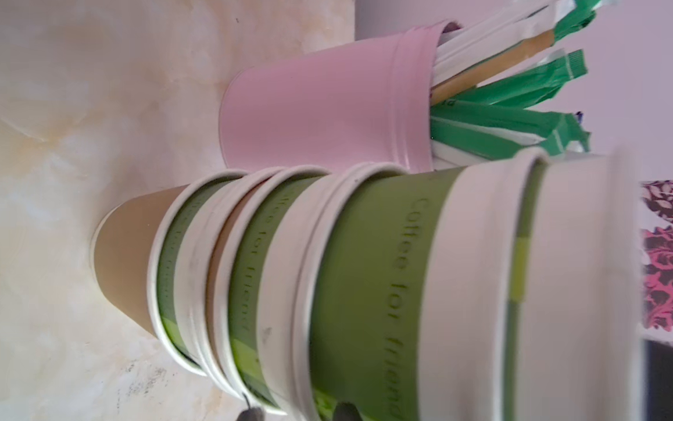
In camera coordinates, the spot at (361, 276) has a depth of 9.4 cm.
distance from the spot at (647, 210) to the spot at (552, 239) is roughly 38.7 cm
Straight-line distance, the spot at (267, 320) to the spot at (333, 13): 37.1 cm.
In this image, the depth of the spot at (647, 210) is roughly 38.3 cm.
